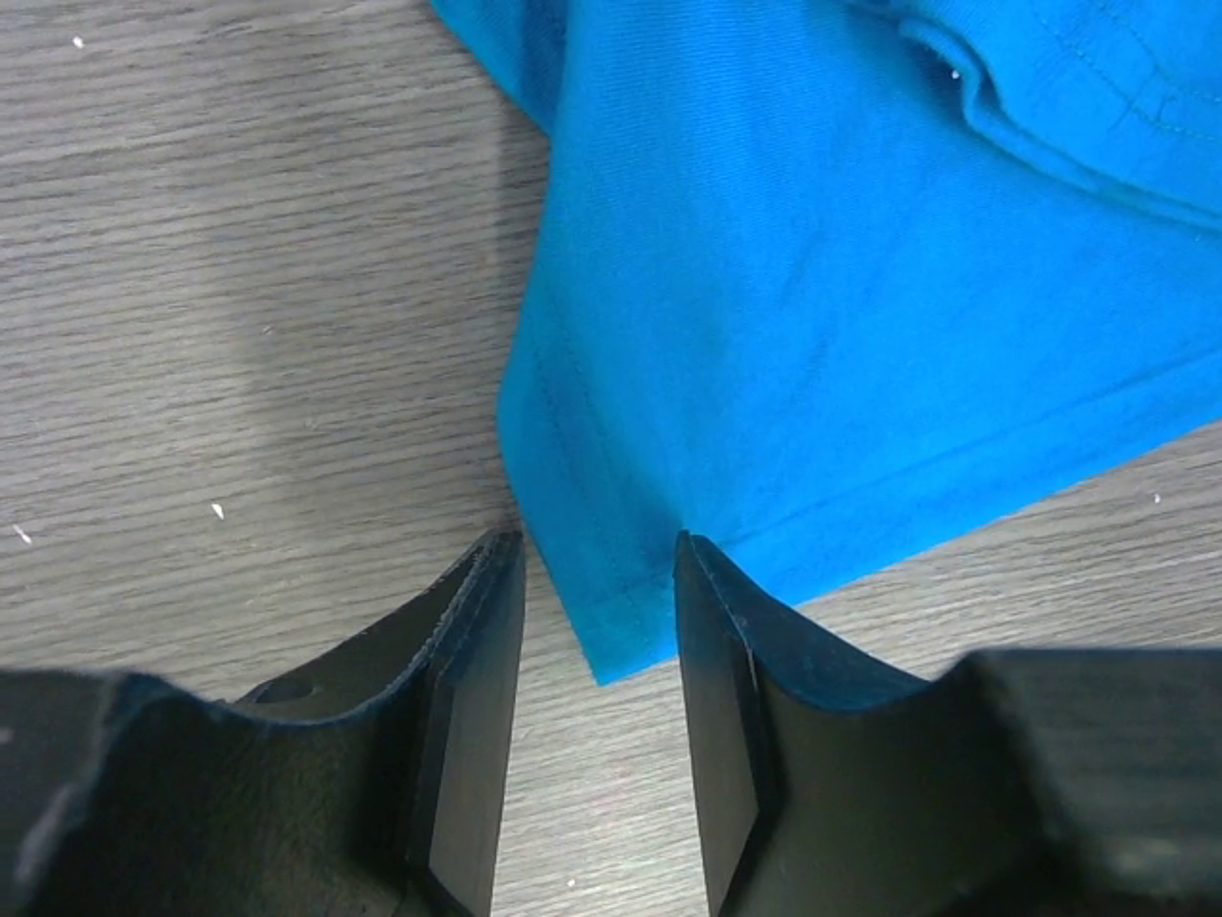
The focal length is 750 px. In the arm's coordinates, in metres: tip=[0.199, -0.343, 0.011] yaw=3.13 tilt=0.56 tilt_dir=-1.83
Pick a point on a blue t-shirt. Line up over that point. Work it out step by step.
Blue t-shirt: pixel (875, 277)
Going straight down, the gripper lands at: (594, 548)
Error right in the picture: about 0.053 m
Error up in the picture: about 0.053 m
Picture right, in the arm's axes = (cos(yaw), sin(yaw)) = (cos(3.13), sin(3.13)) = (-1.000, 0.012)
Picture up, in the arm's axes = (-sin(yaw), cos(yaw)) = (-0.012, -1.000)
Move = error right * picture right + error up * picture up = 0.053 * (-1.000, 0.012) + 0.053 * (-0.012, -1.000) = (-0.054, -0.052) m
New position = tip + move = (0.199, -0.343) + (-0.054, -0.052) = (0.145, -0.395) m
Length of the move = sqrt((-0.054)^2 + (-0.052)^2) = 0.075 m
Lined up before the move (within 0.02 m)? 0.075 >= 0.02, so no
